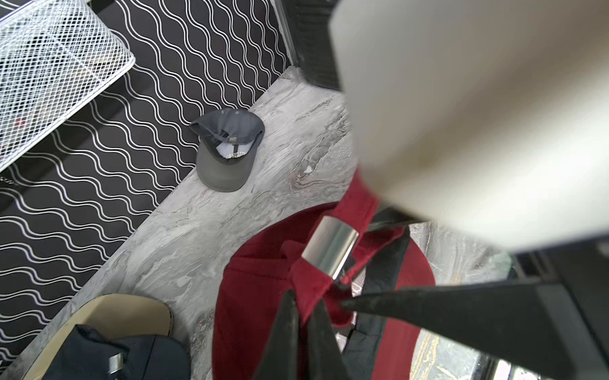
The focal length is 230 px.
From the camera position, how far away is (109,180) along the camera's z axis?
52.6cm

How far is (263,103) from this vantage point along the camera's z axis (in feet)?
2.31

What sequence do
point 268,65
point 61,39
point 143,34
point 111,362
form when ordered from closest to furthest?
point 61,39 < point 111,362 < point 143,34 < point 268,65

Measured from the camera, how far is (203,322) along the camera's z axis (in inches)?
17.78

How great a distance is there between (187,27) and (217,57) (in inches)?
3.70

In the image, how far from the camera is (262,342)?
12.8cm

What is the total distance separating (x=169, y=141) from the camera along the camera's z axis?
1.936 feet

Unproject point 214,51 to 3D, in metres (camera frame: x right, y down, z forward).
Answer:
(-0.238, -0.344, 0.579)

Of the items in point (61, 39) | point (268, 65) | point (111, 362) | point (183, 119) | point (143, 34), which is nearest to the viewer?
point (61, 39)

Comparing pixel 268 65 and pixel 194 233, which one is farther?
pixel 268 65

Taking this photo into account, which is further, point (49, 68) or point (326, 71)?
point (326, 71)

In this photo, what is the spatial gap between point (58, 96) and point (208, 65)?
13.46 inches

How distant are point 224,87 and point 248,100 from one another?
0.09 meters

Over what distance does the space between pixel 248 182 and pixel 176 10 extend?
1.285 feet

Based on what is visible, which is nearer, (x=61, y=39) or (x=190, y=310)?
(x=61, y=39)

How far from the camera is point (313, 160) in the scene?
55.5 cm

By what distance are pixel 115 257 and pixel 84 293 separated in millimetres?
88

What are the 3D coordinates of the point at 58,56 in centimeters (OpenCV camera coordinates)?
(-33.5, -16.9, 29.6)

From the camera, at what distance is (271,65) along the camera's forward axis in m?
0.73

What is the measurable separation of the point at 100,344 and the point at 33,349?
1.161 feet

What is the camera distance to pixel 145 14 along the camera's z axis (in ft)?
1.45

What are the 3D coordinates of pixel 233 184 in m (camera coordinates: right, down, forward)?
(-0.180, -0.015, 0.575)

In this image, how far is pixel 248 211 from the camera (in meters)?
0.54
